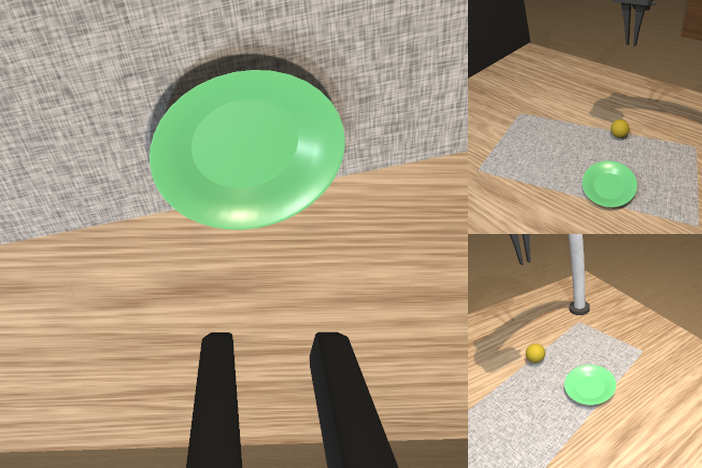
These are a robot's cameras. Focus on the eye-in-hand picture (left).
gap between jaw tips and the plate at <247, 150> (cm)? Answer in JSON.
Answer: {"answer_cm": 42}
